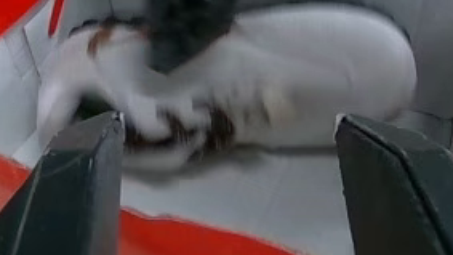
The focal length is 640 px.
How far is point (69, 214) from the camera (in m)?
0.069
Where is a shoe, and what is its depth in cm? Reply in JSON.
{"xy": [269, 87], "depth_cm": 25.2}
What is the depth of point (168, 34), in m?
0.228
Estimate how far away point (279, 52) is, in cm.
25.1
